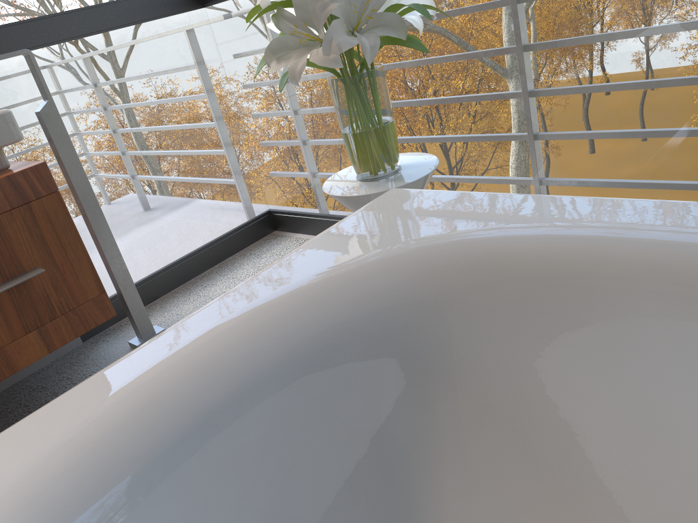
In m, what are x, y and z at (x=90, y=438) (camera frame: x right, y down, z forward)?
(-0.33, 0.23, 0.77)

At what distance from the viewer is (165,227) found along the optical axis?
24.3 ft

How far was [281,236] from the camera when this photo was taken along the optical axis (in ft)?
8.92

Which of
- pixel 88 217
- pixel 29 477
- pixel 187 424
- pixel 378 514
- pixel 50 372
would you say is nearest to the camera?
pixel 29 477

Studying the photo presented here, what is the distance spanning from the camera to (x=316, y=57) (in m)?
1.27

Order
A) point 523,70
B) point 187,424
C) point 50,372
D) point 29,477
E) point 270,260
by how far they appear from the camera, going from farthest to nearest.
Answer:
point 523,70 → point 270,260 → point 50,372 → point 187,424 → point 29,477

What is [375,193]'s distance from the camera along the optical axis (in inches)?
55.9

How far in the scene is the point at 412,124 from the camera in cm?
3700

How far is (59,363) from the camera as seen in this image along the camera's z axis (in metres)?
2.11

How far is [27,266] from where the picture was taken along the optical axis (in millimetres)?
1596

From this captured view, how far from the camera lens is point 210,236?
7.45 meters

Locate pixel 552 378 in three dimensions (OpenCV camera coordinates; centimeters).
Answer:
(31, 19, 93)

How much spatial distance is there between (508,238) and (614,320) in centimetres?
20

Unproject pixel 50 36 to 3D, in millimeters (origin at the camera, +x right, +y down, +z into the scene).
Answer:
(-999, -733, 2021)

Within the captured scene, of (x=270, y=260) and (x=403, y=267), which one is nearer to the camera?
(x=403, y=267)

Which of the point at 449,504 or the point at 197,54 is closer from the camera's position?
the point at 449,504

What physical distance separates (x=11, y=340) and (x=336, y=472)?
1089 mm

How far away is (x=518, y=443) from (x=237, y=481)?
44cm

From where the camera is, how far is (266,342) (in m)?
0.92

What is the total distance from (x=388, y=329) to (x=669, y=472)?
443 mm

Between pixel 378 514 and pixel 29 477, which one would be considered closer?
pixel 29 477

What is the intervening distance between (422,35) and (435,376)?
1466 inches

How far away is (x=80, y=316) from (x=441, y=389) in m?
1.17
